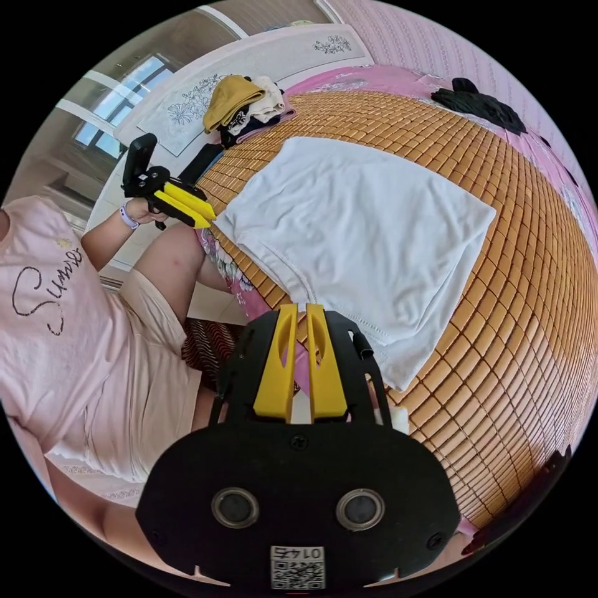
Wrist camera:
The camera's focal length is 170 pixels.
Say how far the spot at 299,250 is from the shirt at 362,230. -> 4 inches
the shirt at 362,230 or the spot at 261,236 nearer to camera -> The shirt at 362,230
Estimate the distance from the camera to the spot at 437,220. -> 7 inches
In this picture, how far from the camera is the spot at 317,288? -> 9 inches
